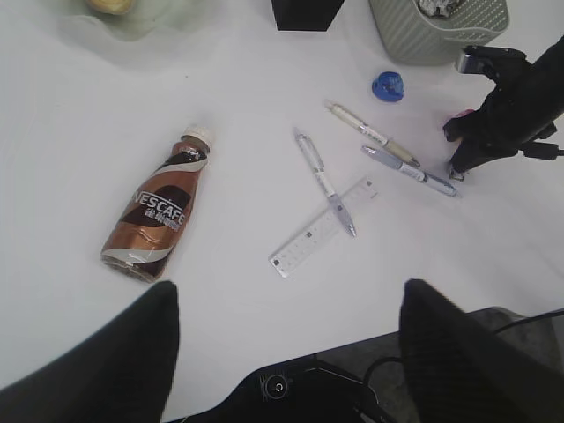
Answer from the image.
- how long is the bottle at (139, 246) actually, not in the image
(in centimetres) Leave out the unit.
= 16.2
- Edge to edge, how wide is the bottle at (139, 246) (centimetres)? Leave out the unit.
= 5.3
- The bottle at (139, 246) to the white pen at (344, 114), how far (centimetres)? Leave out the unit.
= 30.3
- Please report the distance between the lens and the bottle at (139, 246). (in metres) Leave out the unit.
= 0.383
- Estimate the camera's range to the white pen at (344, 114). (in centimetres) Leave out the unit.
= 55.0
